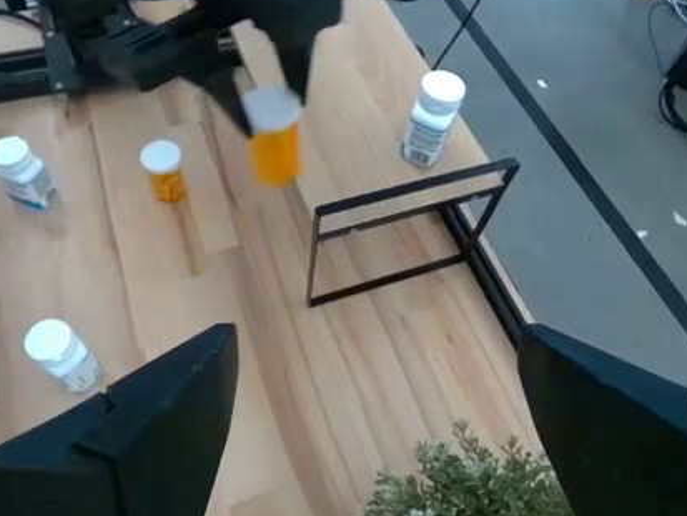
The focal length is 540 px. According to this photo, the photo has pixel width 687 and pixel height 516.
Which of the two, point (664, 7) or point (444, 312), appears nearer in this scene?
point (444, 312)

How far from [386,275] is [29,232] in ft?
1.368

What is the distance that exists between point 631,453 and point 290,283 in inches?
21.91

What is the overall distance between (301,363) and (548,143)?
168.6 centimetres

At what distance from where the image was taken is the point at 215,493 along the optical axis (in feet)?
1.648

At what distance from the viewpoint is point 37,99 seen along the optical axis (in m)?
0.714

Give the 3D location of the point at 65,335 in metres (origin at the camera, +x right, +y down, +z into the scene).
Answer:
(-0.247, 0.069, 0.475)

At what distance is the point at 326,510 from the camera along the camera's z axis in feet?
1.661

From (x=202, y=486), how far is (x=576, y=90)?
2.365 m

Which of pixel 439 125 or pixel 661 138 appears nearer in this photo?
pixel 439 125

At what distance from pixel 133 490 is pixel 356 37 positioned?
634 millimetres

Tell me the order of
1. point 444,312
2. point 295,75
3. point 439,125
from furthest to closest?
point 444,312 > point 439,125 > point 295,75

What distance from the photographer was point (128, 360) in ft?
1.820

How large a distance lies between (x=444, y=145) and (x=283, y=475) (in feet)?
1.184

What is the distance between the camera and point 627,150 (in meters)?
2.002

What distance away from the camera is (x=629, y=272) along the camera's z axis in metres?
1.727

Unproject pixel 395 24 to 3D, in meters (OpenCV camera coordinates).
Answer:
(0.062, -0.282, 0.649)

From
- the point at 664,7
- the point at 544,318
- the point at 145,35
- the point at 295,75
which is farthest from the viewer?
the point at 664,7

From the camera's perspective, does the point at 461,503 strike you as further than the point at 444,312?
No

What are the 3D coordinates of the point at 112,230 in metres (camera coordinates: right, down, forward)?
(-0.271, -0.032, 0.627)

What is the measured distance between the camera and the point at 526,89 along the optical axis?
2.112 metres

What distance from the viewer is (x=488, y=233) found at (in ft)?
5.672

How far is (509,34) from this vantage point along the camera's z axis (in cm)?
228.3
